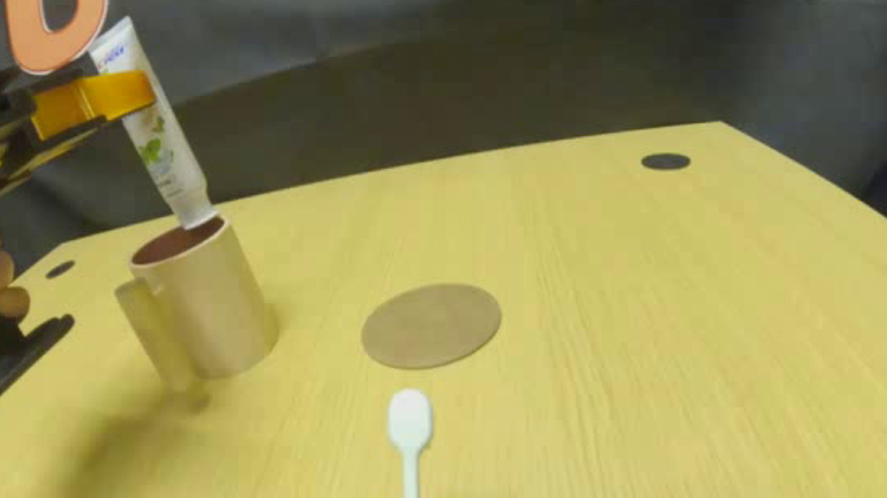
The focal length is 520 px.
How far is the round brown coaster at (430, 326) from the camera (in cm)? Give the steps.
Actual size: about 9.0 cm
Opposite edges: (362, 343), (501, 309)
Size in pixels = sqrt((501 - 362)^2 + (343 - 309)^2) = 143 px
Depth = focal length * actual size / size in pixels = 520 * 9.0 / 143 = 32.7 cm
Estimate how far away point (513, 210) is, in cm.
46.5
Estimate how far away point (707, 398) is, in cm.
21.4
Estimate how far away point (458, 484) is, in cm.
20.8
